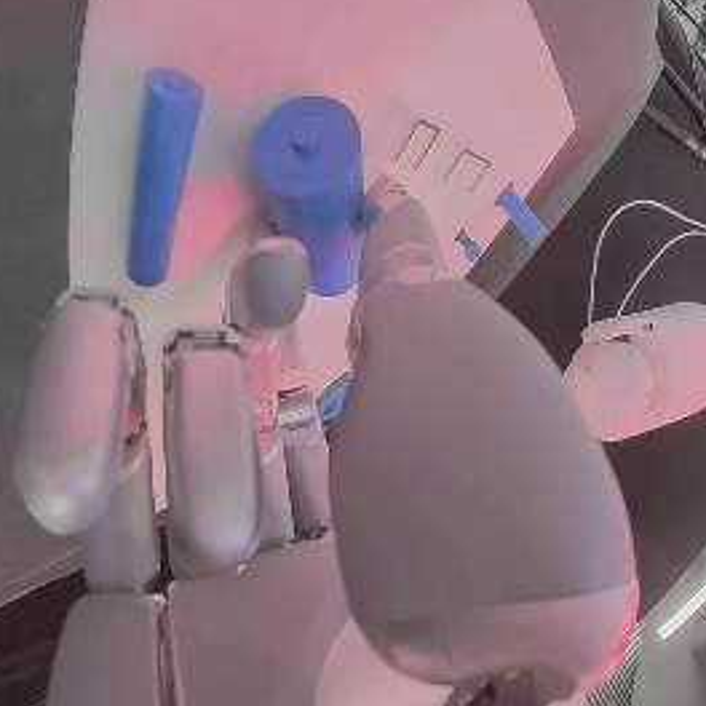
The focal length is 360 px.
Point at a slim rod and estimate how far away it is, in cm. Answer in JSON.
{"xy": [164, 175], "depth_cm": 7.8}
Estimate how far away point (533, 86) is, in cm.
20.1
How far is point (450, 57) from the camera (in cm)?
13.7
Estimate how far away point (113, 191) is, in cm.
8.5
